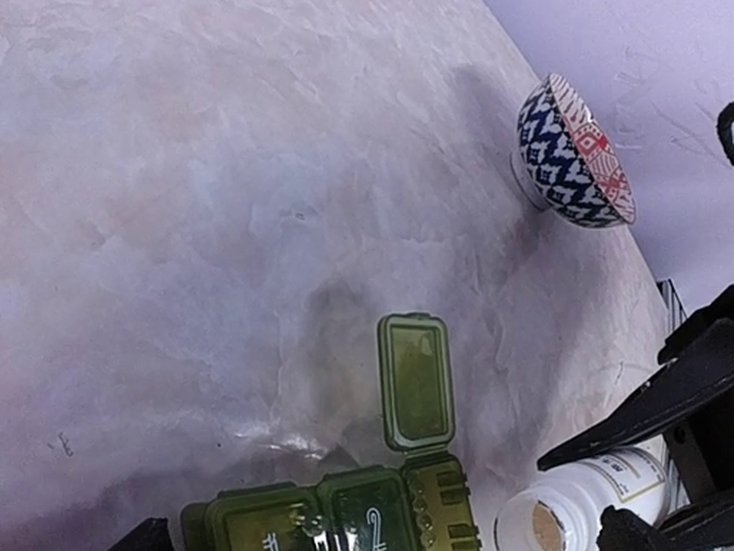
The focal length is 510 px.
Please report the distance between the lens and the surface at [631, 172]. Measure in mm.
575 millimeters

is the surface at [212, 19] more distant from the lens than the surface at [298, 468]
Yep

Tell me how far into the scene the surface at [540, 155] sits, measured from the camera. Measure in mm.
291 millimeters

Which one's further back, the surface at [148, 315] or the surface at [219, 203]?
The surface at [219, 203]

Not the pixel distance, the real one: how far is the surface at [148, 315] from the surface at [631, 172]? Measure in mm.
615 millimeters

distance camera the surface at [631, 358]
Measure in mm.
371 millimeters

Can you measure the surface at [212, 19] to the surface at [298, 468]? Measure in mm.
174 millimeters

